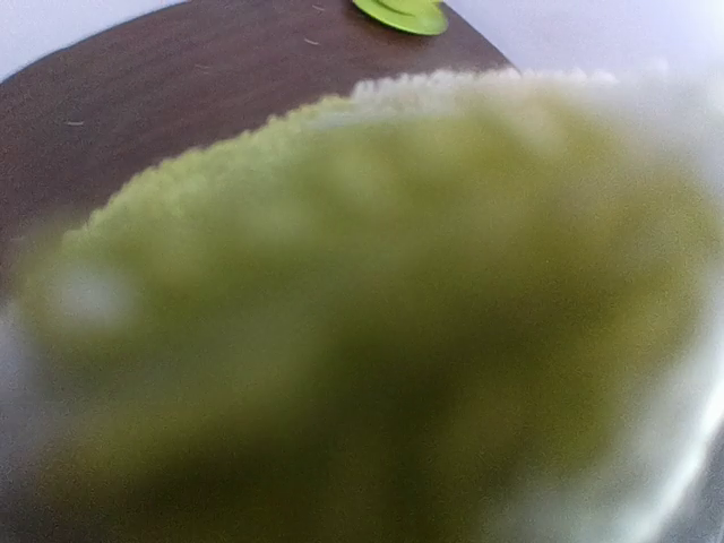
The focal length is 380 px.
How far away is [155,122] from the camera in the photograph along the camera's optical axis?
0.971 feet

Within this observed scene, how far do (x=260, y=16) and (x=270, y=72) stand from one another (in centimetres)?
11.5

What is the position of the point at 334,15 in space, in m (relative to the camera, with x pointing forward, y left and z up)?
(0.427, 0.050, 0.362)

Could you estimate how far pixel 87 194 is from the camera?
0.256 meters

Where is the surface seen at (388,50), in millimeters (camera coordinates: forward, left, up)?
(436, -22, 305)

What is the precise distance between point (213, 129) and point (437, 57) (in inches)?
13.13

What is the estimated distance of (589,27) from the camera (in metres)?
0.461

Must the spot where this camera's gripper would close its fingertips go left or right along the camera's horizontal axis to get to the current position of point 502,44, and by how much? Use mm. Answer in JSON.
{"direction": "right", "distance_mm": 248}

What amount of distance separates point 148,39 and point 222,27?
3.50 inches

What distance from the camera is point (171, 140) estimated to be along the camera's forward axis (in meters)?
0.297

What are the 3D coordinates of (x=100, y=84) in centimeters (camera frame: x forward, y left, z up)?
(28.6, 27.8, 20.3)

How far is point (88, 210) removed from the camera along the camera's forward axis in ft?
0.828

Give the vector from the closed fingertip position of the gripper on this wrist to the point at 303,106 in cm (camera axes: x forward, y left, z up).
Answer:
(26.5, 7.1, 23.3)

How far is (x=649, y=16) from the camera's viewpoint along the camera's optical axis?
14.75 inches

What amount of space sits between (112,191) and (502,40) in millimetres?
683

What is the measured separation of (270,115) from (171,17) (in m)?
0.213

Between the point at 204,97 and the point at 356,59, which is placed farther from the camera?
the point at 356,59

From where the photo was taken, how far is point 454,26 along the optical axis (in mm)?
519

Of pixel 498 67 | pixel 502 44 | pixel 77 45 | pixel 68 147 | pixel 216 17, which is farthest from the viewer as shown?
pixel 502 44

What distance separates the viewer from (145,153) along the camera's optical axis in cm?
28.5

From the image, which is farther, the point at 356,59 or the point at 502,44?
the point at 502,44

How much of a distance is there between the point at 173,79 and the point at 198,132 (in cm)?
8.2

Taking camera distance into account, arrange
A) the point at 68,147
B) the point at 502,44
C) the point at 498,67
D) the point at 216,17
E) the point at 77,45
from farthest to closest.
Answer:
the point at 502,44 → the point at 498,67 → the point at 216,17 → the point at 77,45 → the point at 68,147

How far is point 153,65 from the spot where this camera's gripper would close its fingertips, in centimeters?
42.8

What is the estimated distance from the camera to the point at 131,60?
30.6cm

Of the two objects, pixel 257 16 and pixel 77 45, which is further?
pixel 257 16
